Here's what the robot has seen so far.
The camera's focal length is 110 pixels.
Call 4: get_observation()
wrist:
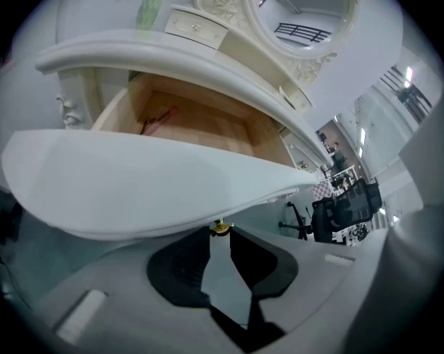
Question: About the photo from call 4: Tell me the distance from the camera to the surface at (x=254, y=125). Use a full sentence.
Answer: The distance from the camera to the surface at (x=254, y=125) is 12.1 inches.

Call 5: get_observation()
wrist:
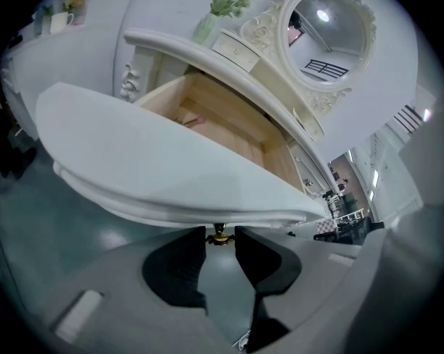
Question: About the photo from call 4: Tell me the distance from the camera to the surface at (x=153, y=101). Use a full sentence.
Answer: The photo places the surface at (x=153, y=101) at a depth of 6.5 inches.

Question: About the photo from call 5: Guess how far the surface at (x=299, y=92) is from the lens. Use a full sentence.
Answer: From the lens, the surface at (x=299, y=92) is about 16.9 inches away.

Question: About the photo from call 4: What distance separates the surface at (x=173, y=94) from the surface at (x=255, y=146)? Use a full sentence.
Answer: The straight-line distance between the surface at (x=173, y=94) and the surface at (x=255, y=146) is 10.0 inches.

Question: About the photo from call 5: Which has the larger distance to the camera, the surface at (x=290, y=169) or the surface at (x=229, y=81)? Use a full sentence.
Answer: From the camera's viewpoint, the farther of the surface at (x=290, y=169) and the surface at (x=229, y=81) is the surface at (x=290, y=169).

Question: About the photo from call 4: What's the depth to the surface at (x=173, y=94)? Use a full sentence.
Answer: The surface at (x=173, y=94) has a depth from the camera of 8.0 inches.

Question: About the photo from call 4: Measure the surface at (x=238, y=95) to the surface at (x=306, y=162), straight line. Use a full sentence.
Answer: A straight line from the surface at (x=238, y=95) to the surface at (x=306, y=162) would be 16.6 inches long.

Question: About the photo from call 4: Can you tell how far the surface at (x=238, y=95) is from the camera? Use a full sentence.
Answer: From where the picture was taken, the surface at (x=238, y=95) is about 4.8 inches away.

